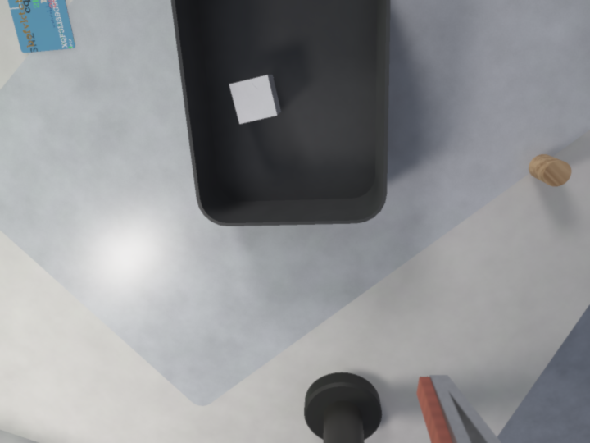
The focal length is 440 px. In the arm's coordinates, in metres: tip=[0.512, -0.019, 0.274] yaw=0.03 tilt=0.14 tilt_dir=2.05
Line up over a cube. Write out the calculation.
Cube: pixel (255, 98)
Where the gripper would land: (298, 134)
Offset right in the image ≈ -0.034 m
Offset up in the image ≈ 0.035 m
Image right, in the arm's axes = (cos(yaw), sin(yaw)) = (cos(0.03), sin(0.03)) = (1.000, 0.030)
Image up, in the arm's axes = (-sin(yaw), cos(yaw)) = (-0.030, 1.000)
Move = offset right * image right + offset up * image up = -0.034 * (1.000, 0.030) + 0.035 * (-0.030, 1.000) = (-0.035, 0.034) m
Goal = tip + move = (0.512, -0.019) + (-0.035, 0.034) = (0.477, 0.015) m
Length of the move = sqrt((-0.035)^2 + 0.034^2) = 0.049 m
Already lined up (within 0.02 m)? 0.049 >= 0.02, so no
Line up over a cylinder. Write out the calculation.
Cylinder: pixel (550, 170)
Where the gripper would land: (298, 134)
Offset right in the image ≈ 0.223 m
Offset up in the image ≈ -0.028 m
Image right, in the arm's axes = (cos(yaw), sin(yaw)) = (cos(0.03), sin(0.03)) = (1.000, 0.030)
Image up, in the arm's axes = (-sin(yaw), cos(yaw)) = (-0.030, 1.000)
Move = offset right * image right + offset up * image up = 0.223 * (1.000, 0.030) + (-0.028) * (-0.030, 1.000) = (0.224, -0.021) m
Goal = tip + move = (0.512, -0.019) + (0.224, -0.021) = (0.736, -0.040) m
Length of the move = sqrt(0.224^2 + (-0.021)^2) = 0.225 m
Already lined up (within 0.02 m)? 0.225 >= 0.02, so no
